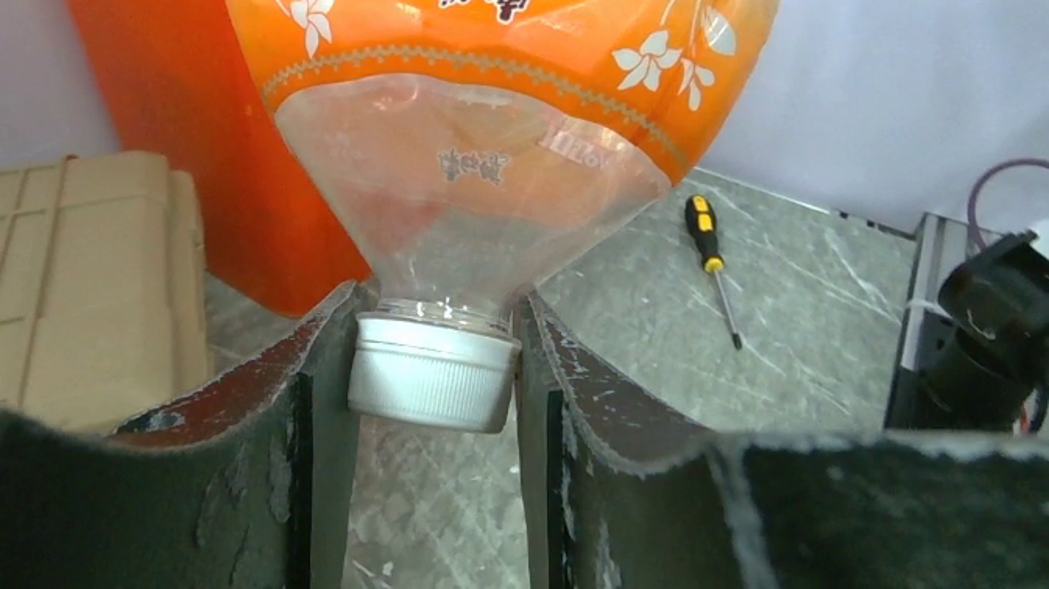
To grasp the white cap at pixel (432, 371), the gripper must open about 1.7 cm.
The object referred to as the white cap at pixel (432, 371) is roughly 2.8 cm long.
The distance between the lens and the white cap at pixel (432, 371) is 11.4 cm.
